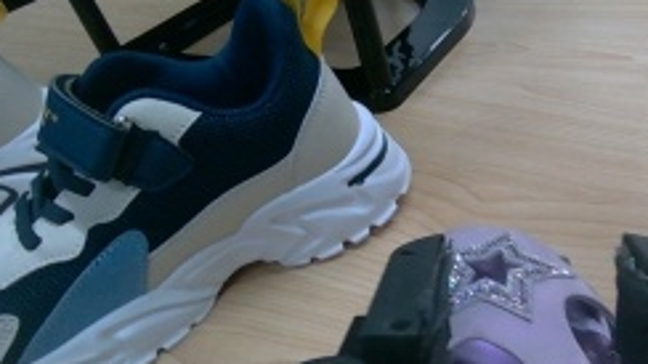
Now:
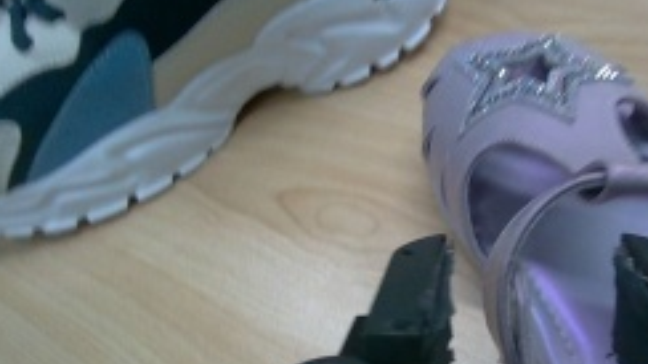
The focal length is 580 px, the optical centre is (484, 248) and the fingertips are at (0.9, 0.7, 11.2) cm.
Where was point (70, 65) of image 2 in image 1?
[73, 258]
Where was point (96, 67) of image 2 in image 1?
[98, 260]
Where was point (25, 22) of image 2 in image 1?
[34, 225]
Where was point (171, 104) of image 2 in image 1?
[161, 286]
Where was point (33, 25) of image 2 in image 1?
[42, 227]
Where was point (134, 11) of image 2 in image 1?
[138, 213]
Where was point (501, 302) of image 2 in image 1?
out of view
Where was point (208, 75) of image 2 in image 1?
[197, 258]
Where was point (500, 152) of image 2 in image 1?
[472, 347]
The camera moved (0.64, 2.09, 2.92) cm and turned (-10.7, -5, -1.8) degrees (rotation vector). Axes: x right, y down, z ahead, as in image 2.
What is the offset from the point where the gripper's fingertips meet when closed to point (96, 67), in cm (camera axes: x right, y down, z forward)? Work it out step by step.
In image 1: (98, 260)
Lens distortion: small
With the camera's turn undone = (98, 260) rotated by (10.7, 5, 1.8) degrees = (164, 142)
Disparity in y = 142 - 67 = 75 px
Pixels from centre = 142 - 248 = -106 px
Depth = (focal length · move down - pixels from centre · move ahead) / disparity = (580 · 2.09 - (-106) · 2.92) / 75 = (1212.2 - (-309.52)) / 75 = 1521.72 / 75 = 20.3 cm
Right of the camera = (x - centre x) · depth / focal length = (96 - 484) · 20.3 / 580 = -13.6 cm
Down from the camera = (y - centre y) · depth / focal length = (67 - 248) · 20.3 / 580 = -6.3 cm
From the fingertips = (right, down, depth) - fingertips = (-13.6, -6.3, 20.3) - (0.9, 0.7, 11.2) = (-14.5, -7.0, 9.1) cm
If I closed now, would that point be between the fingertips? no
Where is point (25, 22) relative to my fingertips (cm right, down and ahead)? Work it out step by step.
In image 1: (34, 225)
Lens distortion: small
With the camera's turn undone = (34, 225) rotated by (10.7, 5, 1.8) degrees = (102, 106)
Disparity in y = 106 - 22 = 84 px
Pixels from centre = 106 - 248 = -142 px
Depth = (focal length · move down - pixels from centre · move ahead) / disparity = (580 · 2.09 - (-142) · 2.92) / 84 = (1212.2 - (-414.64)) / 84 = 1626.84 / 84 = 19.4 cm
Right of the camera ≈ -15.6 cm
Down from the camera ≈ -7.6 cm
From the fingertips = (right, down, depth) - fingertips = (-15.6, -7.6, 19.4) - (0.9, 0.7, 11.2) = (-16.5, -8.3, 8.2) cm
If I closed now, would that point be between the fingertips? no
